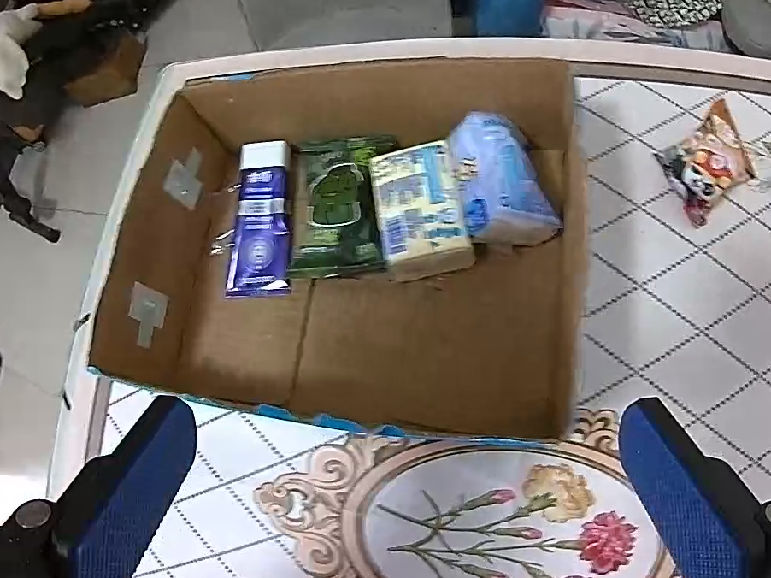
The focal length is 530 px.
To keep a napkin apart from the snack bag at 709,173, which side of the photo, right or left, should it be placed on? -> Left
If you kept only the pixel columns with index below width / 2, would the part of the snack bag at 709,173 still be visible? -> No
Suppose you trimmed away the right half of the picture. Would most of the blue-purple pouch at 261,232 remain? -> Yes
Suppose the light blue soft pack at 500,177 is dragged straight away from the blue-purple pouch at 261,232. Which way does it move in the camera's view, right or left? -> Right
